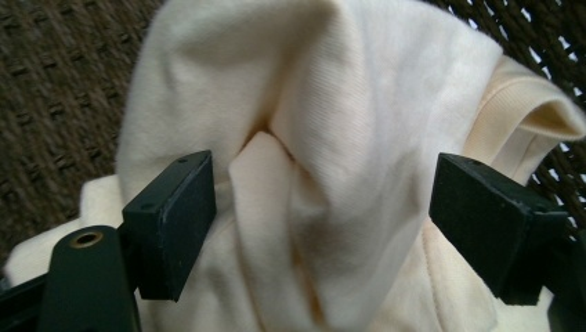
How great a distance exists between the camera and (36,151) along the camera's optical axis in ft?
0.461

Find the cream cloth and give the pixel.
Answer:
(325, 172)

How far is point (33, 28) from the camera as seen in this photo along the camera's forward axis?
0.151 m

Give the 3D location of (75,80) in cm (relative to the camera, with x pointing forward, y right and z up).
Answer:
(15.1, -11.0, 4.3)

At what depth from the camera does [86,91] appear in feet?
0.495

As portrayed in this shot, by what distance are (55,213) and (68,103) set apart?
2.14 inches

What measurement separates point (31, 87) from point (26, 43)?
0.024m

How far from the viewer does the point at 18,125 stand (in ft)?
0.462

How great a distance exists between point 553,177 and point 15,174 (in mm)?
309

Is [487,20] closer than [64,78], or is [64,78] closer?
[64,78]

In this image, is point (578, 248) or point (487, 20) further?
point (487, 20)

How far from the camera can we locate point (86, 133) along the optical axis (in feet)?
0.484

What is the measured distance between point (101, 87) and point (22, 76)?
34mm

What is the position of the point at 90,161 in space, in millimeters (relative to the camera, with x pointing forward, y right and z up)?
(145, -98, 2)

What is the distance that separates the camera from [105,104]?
15.2 cm

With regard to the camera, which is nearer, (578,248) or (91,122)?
(578,248)

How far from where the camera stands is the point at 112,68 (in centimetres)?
15.6

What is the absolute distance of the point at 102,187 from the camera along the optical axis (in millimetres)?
135
